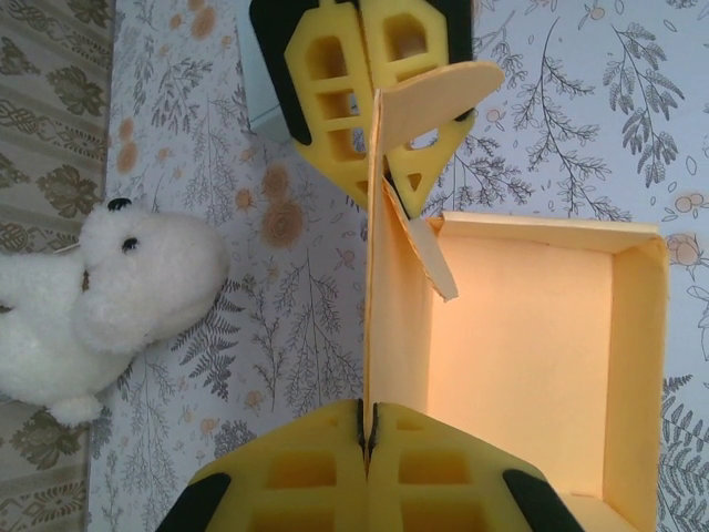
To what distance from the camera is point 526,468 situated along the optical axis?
6.4 centimetres

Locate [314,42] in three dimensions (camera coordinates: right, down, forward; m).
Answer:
(-0.011, -0.057, 0.109)

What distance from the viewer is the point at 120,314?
0.328 m

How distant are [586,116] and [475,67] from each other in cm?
22.8

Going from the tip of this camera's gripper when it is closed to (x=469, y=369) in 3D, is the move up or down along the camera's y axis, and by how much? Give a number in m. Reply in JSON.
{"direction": "down", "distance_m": 0.024}

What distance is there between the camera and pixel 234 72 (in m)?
0.450

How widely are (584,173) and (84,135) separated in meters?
0.588

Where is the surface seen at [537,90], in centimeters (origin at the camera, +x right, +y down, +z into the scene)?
(12.3, -12.1, 29.4)

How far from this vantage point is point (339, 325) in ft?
1.113

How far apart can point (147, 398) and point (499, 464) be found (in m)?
0.448

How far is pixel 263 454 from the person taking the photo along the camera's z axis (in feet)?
0.225

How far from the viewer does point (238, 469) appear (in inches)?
2.54

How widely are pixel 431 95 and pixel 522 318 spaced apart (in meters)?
0.184

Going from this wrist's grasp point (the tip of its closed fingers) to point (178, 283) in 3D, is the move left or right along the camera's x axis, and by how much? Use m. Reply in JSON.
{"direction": "left", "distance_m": 0.144}

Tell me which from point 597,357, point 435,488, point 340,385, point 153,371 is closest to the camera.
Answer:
point 435,488

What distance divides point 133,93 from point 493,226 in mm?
511

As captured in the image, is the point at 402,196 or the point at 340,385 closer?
the point at 402,196

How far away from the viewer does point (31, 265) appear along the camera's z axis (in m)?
0.368

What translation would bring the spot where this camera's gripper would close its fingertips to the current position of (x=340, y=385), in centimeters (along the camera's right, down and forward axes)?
(-1.5, 5.6, 23.6)

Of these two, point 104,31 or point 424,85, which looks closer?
point 424,85

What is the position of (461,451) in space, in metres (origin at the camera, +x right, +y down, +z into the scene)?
(0.017, 0.030, 0.069)

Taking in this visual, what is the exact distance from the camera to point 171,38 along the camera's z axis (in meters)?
0.517

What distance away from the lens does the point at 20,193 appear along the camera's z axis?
0.479 metres

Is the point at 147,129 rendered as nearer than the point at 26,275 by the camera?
No

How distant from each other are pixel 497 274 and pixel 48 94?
58.1cm

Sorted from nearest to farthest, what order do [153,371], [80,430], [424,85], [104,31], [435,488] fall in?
1. [435,488]
2. [424,85]
3. [153,371]
4. [80,430]
5. [104,31]

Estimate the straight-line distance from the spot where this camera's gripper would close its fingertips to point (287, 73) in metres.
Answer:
0.091
